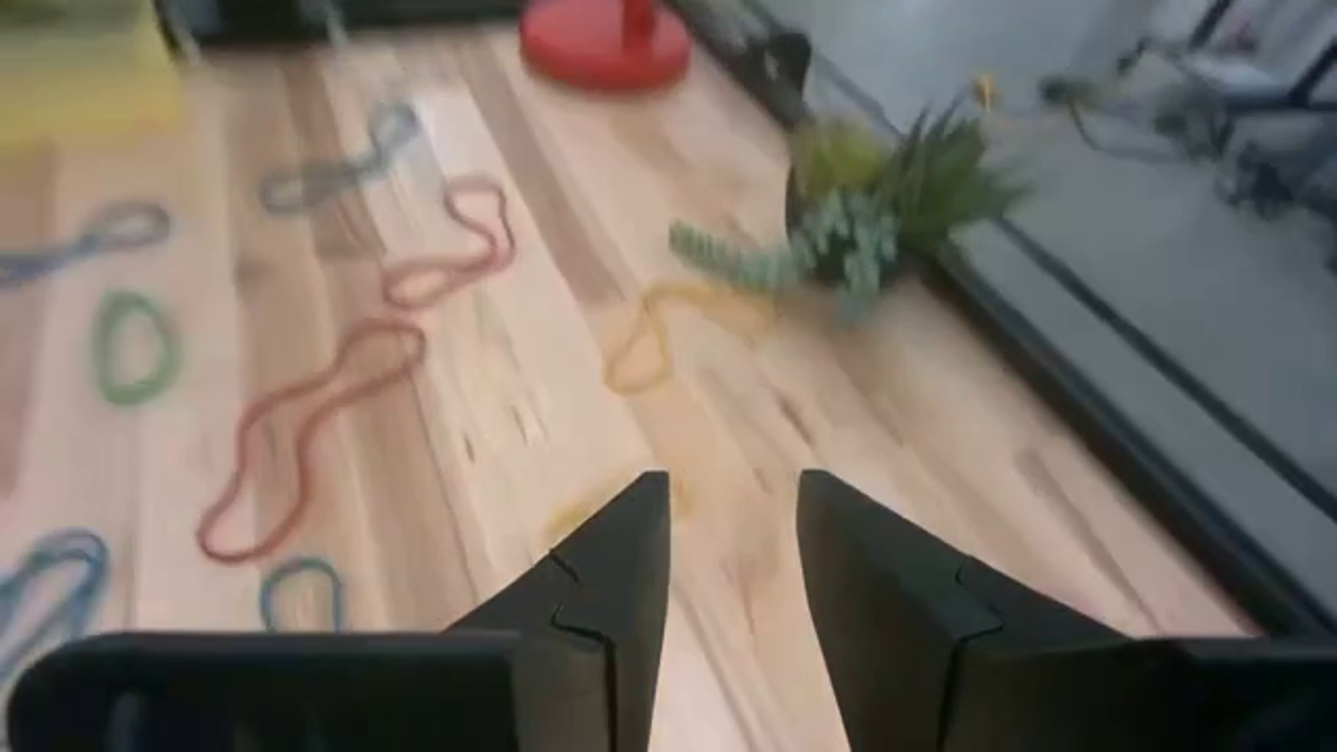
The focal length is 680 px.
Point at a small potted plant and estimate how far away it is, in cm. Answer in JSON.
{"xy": [880, 199], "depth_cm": 36.9}
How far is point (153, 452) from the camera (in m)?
0.305
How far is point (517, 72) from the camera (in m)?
0.567
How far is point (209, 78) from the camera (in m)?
0.507
